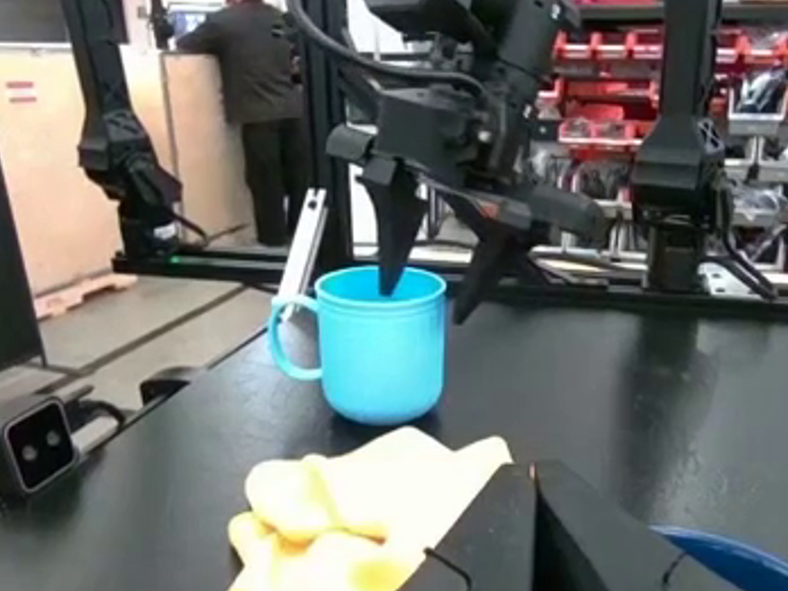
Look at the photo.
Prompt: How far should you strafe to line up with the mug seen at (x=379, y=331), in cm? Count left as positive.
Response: 6.2

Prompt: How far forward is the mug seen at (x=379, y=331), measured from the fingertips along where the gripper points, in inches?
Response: 13.9

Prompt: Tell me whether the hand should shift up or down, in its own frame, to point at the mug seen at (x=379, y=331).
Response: down

